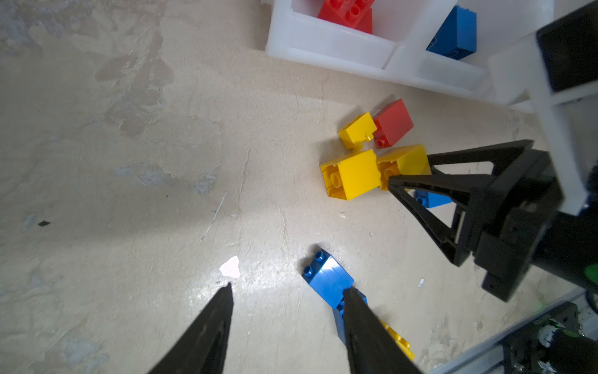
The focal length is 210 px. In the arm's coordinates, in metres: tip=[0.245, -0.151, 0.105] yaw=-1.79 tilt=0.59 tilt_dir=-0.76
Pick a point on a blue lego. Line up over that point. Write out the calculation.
Blue lego: at (327, 278)
Spot straight below the gripper: (250, 246)
Offset right in the picture ≈ 0.068 m
Offset up in the picture ≈ -0.030 m
Picture right, in the arm's axes = (cos(yaw), sin(yaw)) = (cos(-1.79), sin(-1.79)) = (-0.217, -0.976)
Picture up, in the arm's axes = (-sin(yaw), cos(yaw)) = (0.976, -0.217)
Move = offset right · picture right + offset up · picture up = 0.068 · (-0.217, -0.976) + (-0.030) · (0.976, -0.217) = (-0.044, -0.060) m
New position = tip + move = (0.245, -0.151) + (-0.044, -0.060) = (0.201, -0.211) m
Distance to move = √((-0.044)² + (-0.060)²) = 0.074 m
Lined up before moving (within 0.02 m)? 0.074 ≥ 0.02, so no
